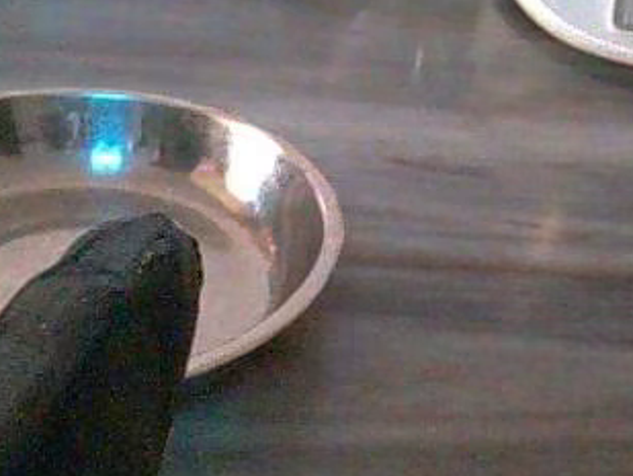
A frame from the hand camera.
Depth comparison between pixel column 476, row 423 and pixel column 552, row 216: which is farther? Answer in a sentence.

Of pixel column 476, row 423 and pixel column 552, row 216, the more distant from the viewpoint is pixel column 552, row 216.

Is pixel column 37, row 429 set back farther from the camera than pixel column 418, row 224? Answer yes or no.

no

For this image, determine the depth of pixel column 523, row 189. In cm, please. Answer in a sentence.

Relative to the camera, pixel column 523, row 189 sits at a depth of 33.8 cm.

